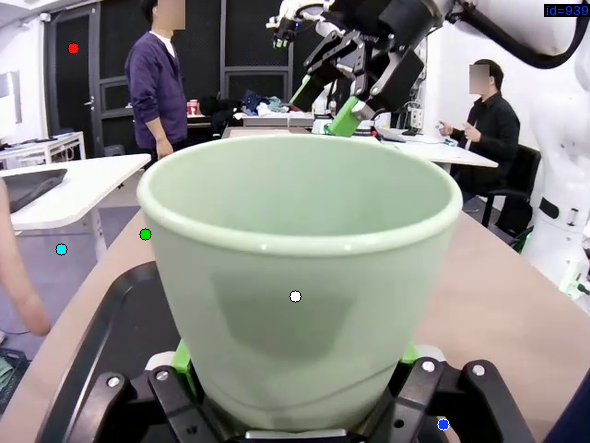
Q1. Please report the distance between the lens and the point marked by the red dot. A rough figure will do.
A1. 3.3 m.

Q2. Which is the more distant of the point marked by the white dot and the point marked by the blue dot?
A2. The point marked by the blue dot.

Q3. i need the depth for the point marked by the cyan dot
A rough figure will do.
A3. 2.2 m.

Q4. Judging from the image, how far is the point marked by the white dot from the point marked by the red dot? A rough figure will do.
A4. 5.0 m.

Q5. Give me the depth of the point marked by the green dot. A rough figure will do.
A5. 0.5 m.

